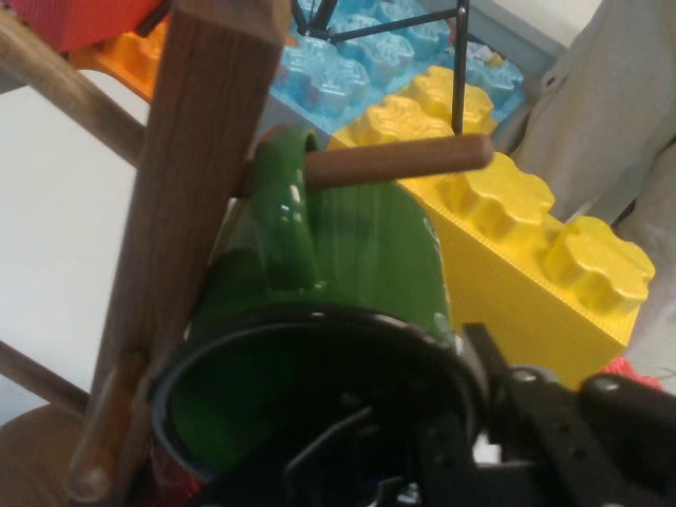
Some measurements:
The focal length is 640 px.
Input: If I'm looking through this camera, how far away is the wooden mug tree at pixel (202,158)? Give it in inches. It may not be in the frame, in which case answer "N/A".
Output: 5.9 inches, roughly.
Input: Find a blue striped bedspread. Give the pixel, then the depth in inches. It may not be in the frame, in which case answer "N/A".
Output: N/A
Input: How far does the camera sit from pixel (503,100)? Give it in inches.
Output: Estimated at 42.6 inches.
